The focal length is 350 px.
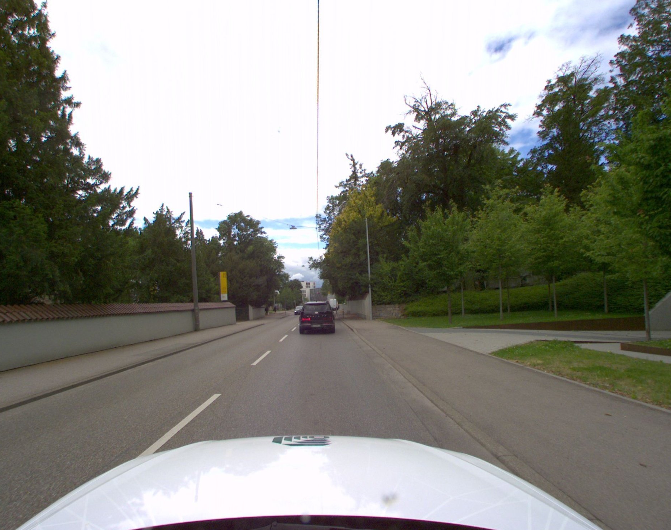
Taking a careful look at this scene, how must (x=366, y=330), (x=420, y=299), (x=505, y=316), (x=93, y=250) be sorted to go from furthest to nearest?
1. (x=420, y=299)
2. (x=505, y=316)
3. (x=366, y=330)
4. (x=93, y=250)

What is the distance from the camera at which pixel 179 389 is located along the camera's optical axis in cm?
618

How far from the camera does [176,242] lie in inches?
1108

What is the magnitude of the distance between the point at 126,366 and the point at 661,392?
11.4 m

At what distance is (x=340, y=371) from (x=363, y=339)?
24.2 ft

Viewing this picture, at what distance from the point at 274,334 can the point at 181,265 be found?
30.7 ft

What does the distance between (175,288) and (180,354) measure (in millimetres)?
15709

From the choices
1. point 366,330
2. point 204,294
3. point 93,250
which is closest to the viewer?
point 93,250

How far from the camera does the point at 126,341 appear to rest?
14.1m

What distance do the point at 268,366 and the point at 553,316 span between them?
19.3 meters

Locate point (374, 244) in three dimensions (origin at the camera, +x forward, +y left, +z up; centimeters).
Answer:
(3130, -326, 168)

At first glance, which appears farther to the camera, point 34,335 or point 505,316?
point 505,316

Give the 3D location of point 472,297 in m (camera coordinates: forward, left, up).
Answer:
(27.83, -10.28, -2.56)

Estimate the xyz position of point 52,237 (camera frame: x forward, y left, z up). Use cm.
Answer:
(1126, 987, 98)

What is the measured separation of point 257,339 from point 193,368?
8.31 meters

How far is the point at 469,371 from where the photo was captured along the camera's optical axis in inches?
289

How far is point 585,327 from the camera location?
1839 cm

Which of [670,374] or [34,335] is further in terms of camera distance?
[34,335]

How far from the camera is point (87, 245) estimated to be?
11.8 m

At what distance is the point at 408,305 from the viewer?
27.9 m

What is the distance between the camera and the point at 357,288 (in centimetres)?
3162

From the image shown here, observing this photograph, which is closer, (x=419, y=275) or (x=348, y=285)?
(x=419, y=275)

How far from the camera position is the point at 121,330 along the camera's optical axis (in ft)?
45.5
